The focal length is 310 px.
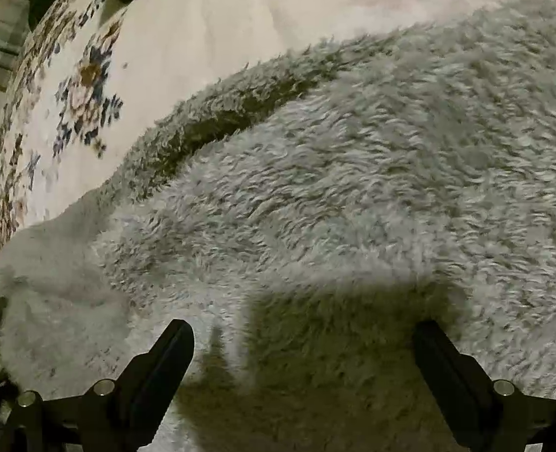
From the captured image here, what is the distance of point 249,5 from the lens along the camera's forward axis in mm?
201

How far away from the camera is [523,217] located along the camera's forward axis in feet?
0.279

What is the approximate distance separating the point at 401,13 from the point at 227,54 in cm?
12.7

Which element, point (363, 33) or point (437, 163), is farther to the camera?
point (363, 33)

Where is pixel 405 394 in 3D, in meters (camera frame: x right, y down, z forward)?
(0.053, 0.071, 0.109)

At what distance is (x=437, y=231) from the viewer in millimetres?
104

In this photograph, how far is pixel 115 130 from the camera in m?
0.277

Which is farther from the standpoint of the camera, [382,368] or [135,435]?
[382,368]

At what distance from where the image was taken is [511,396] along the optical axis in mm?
57

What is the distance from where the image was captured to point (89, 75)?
13.10 inches

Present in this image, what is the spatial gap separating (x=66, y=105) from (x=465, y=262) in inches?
20.62

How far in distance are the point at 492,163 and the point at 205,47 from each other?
22.5cm

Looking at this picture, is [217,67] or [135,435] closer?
[135,435]

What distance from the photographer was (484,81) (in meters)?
0.083

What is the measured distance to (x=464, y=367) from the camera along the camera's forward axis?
2.94 inches

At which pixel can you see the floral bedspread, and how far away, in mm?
[216,16], 217 mm

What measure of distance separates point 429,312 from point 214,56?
225 mm

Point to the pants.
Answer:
(355, 201)

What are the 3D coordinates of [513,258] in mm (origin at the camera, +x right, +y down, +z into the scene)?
(85, 11, 88)
